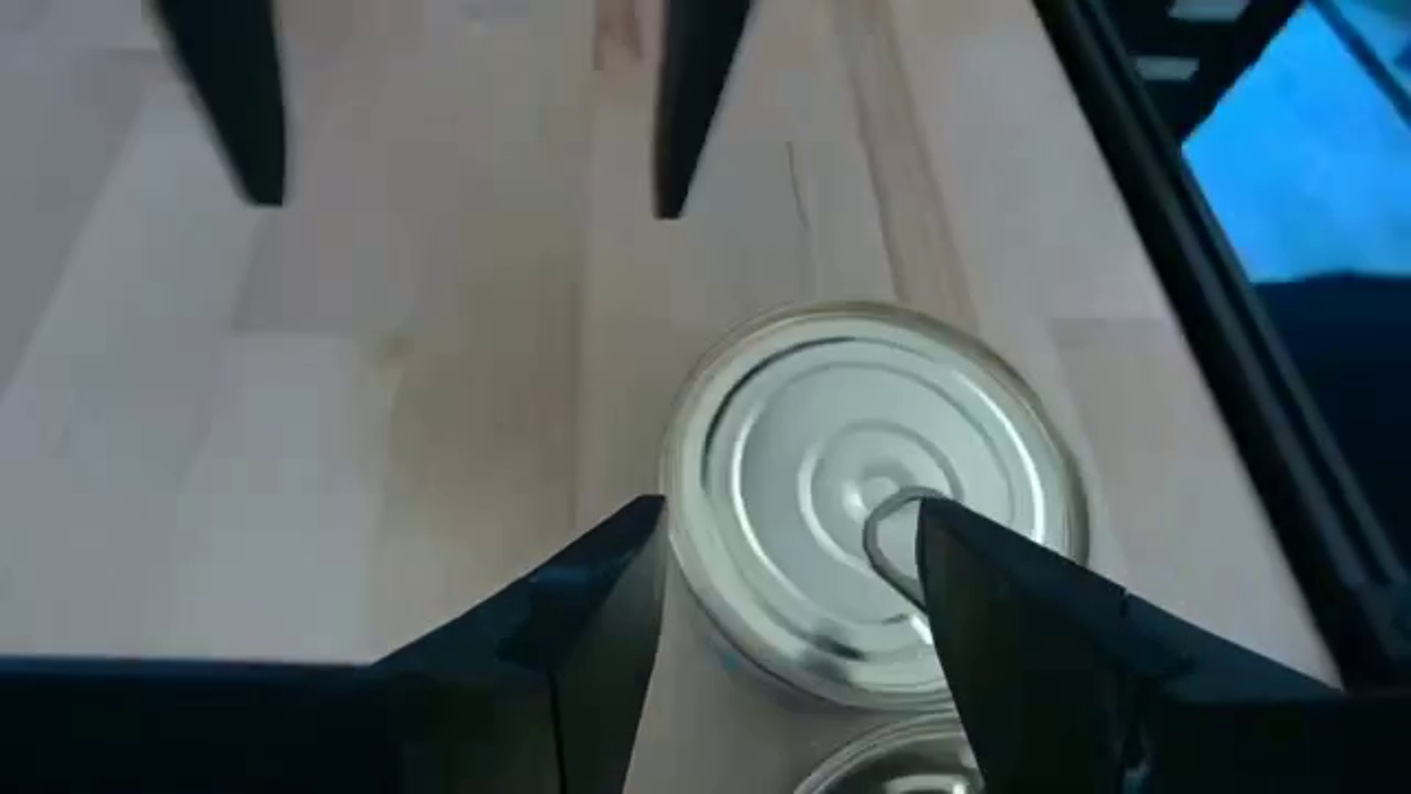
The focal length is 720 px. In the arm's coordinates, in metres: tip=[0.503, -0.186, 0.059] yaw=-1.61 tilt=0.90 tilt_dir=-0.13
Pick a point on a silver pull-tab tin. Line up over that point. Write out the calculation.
Silver pull-tab tin: pixel (869, 519)
Going straight down, the gripper lands at: (755, 574)
Offset right in the picture ≈ 0.023 m
Offset up in the picture ≈ 0.011 m
Picture right, in the arm's axes = (cos(yaw), sin(yaw)) = (cos(-1.61), sin(-1.61)) = (-0.039, -0.999)
Picture up, in the arm's axes = (-sin(yaw), cos(yaw)) = (0.999, -0.039)
Move = offset right × picture right + offset up × picture up = 0.023 × (-0.039, -0.999) + 0.011 × (0.999, -0.039) = (0.010, -0.023) m
New position = tip + move = (0.503, -0.186) + (0.010, -0.023) = (0.513, -0.209) m
Length of the move = √(0.010² + (-0.023)²) = 0.025 m
Lined up before moving (within 0.02 m)? 0.025 ≥ 0.02, so no
